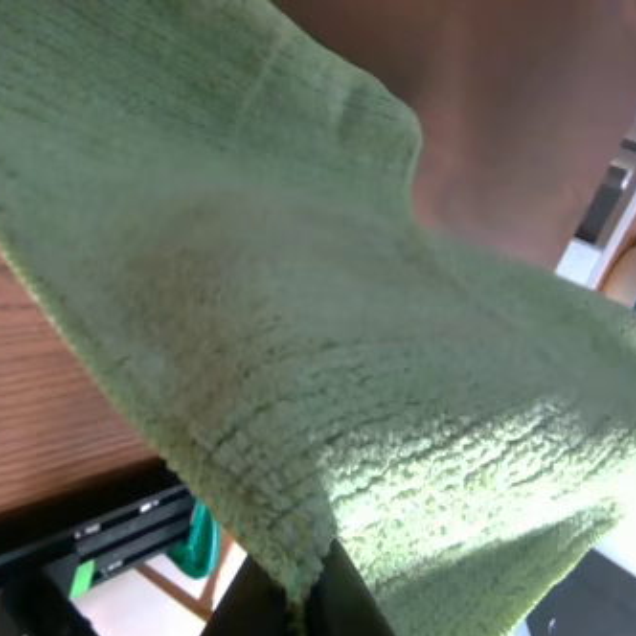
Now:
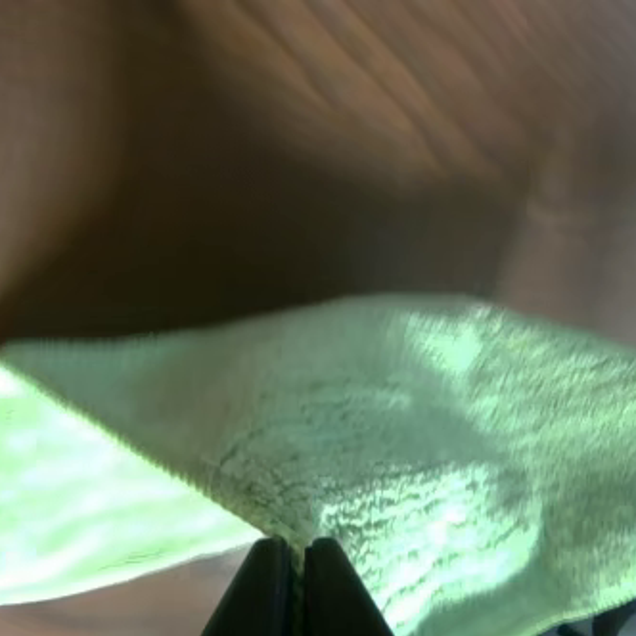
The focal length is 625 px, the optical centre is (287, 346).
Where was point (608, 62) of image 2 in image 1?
out of view
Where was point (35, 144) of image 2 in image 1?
out of view
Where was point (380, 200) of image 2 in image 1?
out of view
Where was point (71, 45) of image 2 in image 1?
out of view
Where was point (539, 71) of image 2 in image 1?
out of view
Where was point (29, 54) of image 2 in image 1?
out of view
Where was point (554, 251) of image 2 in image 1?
out of view
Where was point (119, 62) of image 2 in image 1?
out of view
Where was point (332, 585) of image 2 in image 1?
on the gripper
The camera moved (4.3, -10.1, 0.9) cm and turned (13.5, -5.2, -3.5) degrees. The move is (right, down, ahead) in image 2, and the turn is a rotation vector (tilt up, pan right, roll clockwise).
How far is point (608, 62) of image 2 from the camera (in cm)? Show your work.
Same point in image 1: out of view, so can't triangulate
Estimated depth ≈ 38.6 cm
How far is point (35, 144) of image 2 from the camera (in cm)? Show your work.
Same point in image 1: out of view, so can't triangulate
Estimated depth ≈ 18.2 cm
